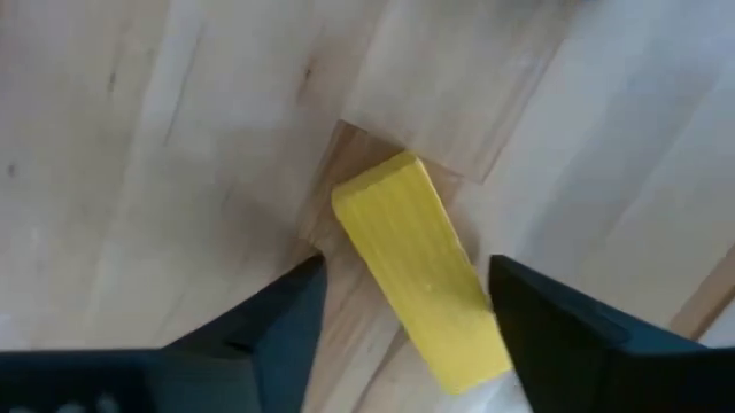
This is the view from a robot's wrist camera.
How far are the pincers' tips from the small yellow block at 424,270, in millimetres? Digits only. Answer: 19
